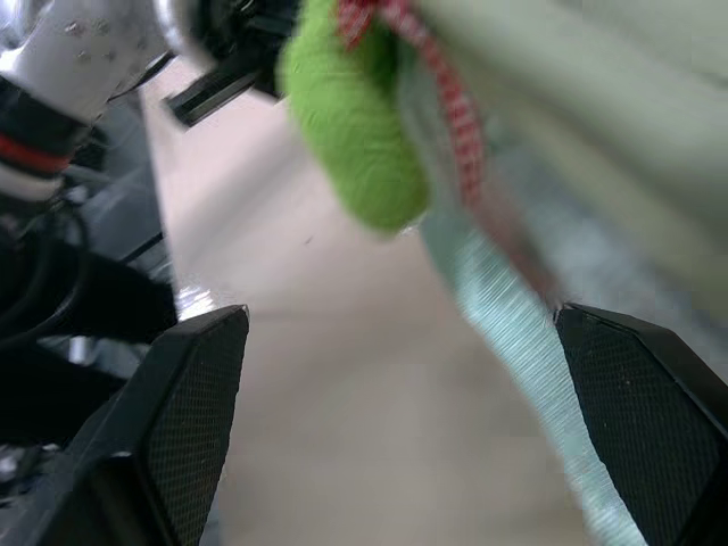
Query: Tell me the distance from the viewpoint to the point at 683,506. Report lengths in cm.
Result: 6.2cm
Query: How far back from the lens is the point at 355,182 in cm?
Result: 9.2cm
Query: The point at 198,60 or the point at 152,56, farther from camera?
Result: The point at 152,56
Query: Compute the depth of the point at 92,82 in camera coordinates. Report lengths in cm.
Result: 21.9cm
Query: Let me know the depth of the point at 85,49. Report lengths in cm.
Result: 20.9cm
